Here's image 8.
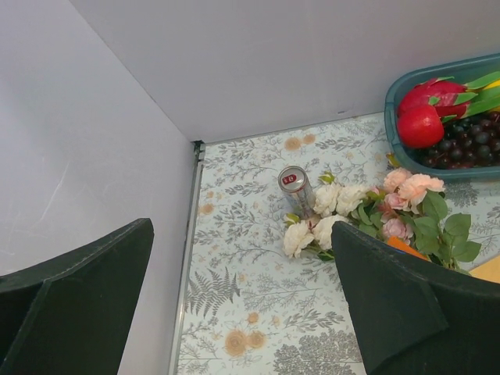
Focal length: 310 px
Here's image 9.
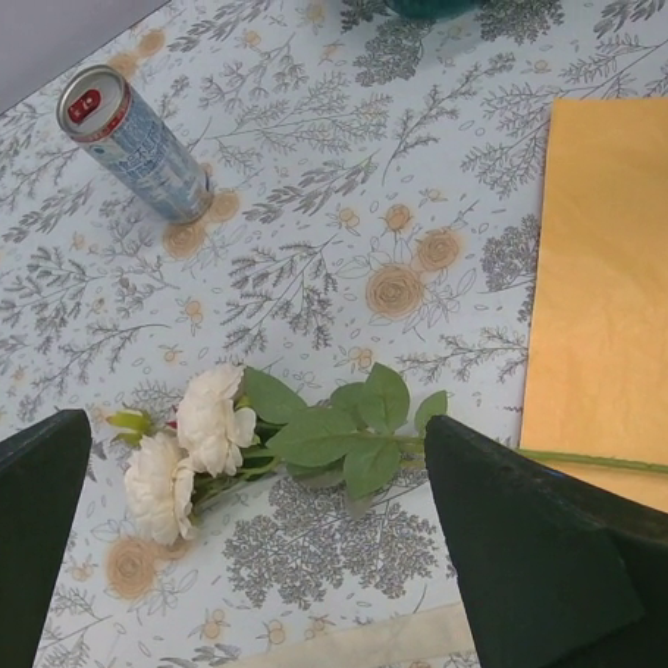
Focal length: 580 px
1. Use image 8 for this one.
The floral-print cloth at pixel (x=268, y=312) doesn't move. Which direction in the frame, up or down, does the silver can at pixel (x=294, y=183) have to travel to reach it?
Down.
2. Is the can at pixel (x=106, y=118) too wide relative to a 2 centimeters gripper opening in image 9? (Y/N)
Y.
